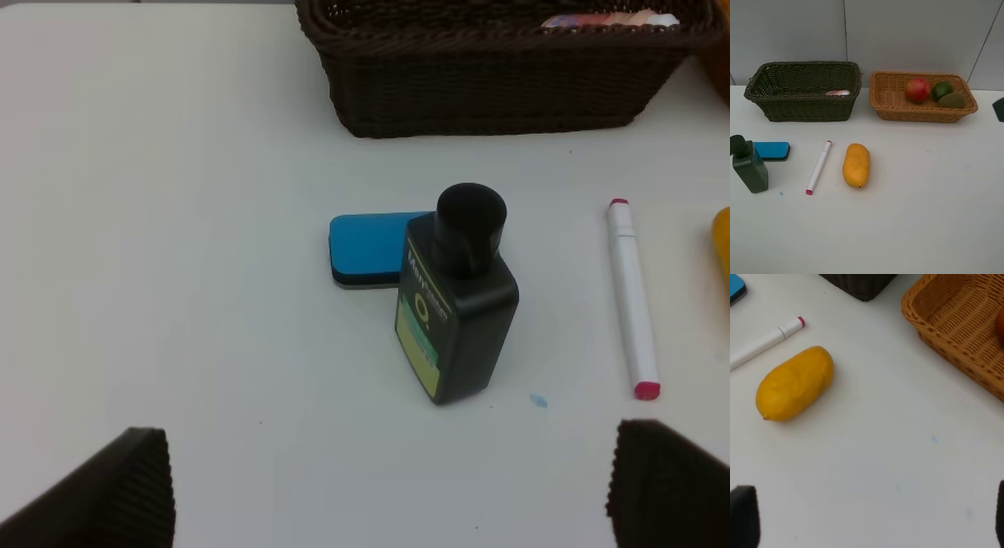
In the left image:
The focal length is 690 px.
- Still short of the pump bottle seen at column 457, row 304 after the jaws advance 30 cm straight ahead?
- no
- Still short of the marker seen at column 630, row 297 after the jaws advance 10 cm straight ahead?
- yes
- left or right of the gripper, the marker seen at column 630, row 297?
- right
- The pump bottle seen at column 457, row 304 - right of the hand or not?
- yes
